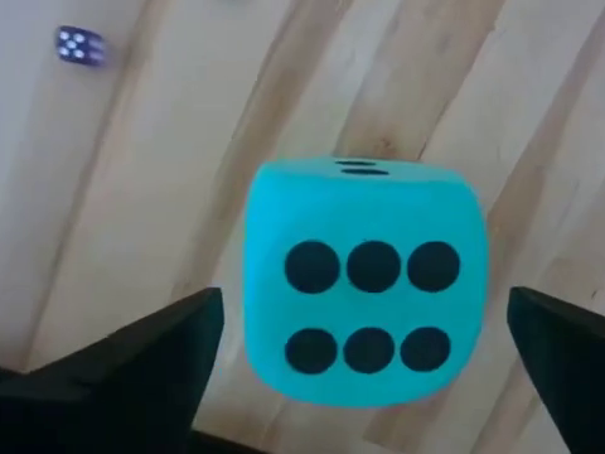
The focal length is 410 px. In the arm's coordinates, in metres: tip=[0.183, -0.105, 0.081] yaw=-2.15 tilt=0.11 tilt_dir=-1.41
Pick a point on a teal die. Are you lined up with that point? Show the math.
Teal die: at (362, 284)
Spot straight below the gripper: (360, 276)
Error right in the image ≈ 0.000 m
Error up in the image ≈ -0.002 m
Image right, in the arm's axes = (cos(yaw), sin(yaw)) = (cos(-2.15), sin(-2.15)) = (-0.547, -0.837)
Image up, in the arm's axes = (-sin(yaw), cos(yaw)) = (0.837, -0.547)
Move = error right · image right + error up · image up = 0.000 · (-0.547, -0.837) + (-0.002) · (0.837, -0.547) = (-0.002, 0.001) m
Goal = tip + move = (0.183, -0.105) + (-0.002, 0.001) = (0.181, -0.104) m
Distance to move = √((-0.002)² + 0.001²) = 0.002 m
Lined up (within 0.02 m)? 0.002 < 0.02, so yes
